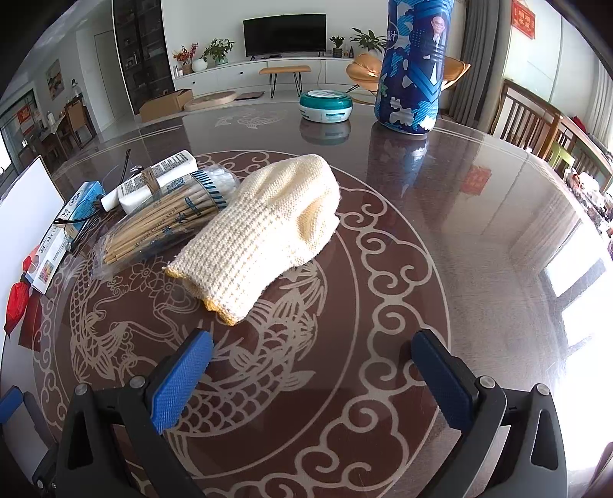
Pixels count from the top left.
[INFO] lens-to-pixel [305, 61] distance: 176 centimetres
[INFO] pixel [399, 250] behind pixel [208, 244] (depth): 4 centimetres
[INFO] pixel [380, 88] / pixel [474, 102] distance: 226 centimetres
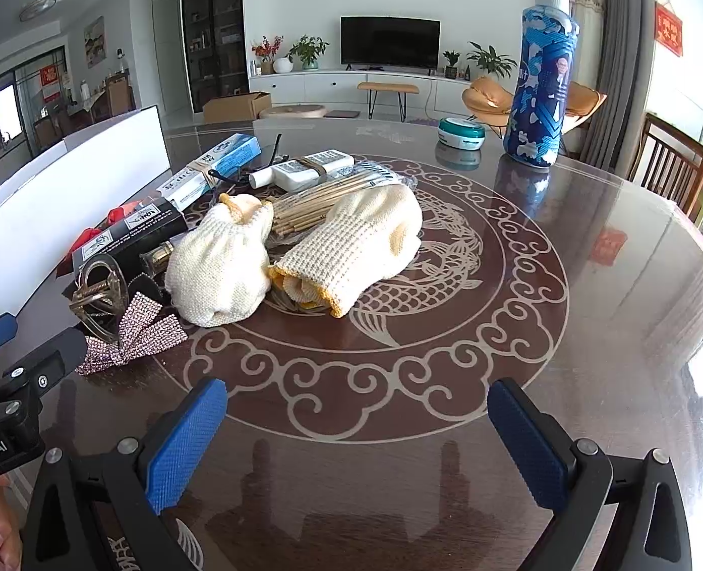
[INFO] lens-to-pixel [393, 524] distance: 10 centimetres
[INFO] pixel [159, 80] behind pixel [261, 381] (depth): 314 centimetres
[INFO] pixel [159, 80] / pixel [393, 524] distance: 543 centimetres
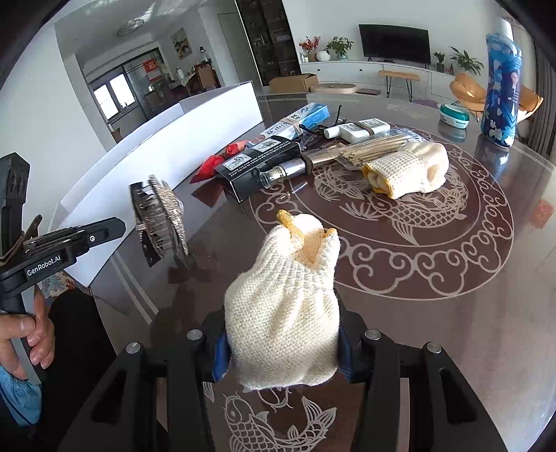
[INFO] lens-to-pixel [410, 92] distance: 172 centimetres
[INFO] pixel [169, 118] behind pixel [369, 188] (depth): 28 centimetres
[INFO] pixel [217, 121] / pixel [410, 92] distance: 260 centimetres
